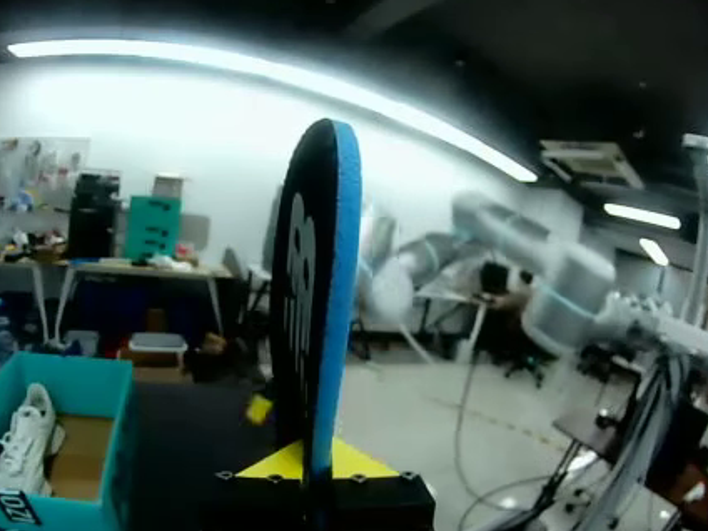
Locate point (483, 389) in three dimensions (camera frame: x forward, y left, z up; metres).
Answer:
(3.176, -1.305, -1.190)

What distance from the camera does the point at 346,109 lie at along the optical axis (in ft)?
10.897

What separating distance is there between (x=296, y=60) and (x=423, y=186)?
1.946 metres

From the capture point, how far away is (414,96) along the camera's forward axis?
10.546ft

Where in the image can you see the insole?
[323, 331]

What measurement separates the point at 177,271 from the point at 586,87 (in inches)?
154.58

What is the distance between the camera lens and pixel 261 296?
3106mm

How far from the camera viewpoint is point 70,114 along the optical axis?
6.964ft

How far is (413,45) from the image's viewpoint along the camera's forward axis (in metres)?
3.074

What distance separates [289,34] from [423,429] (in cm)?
338.1

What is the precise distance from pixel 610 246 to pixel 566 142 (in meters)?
3.396

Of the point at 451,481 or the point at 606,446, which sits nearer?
the point at 606,446

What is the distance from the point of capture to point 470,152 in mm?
4132

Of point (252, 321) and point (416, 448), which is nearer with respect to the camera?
point (416, 448)

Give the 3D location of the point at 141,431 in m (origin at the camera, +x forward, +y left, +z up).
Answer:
(0.598, 0.457, -0.351)

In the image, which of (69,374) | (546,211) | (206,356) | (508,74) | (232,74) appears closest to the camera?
(69,374)

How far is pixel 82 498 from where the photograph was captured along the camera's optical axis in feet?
1.160

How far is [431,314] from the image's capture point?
4211mm
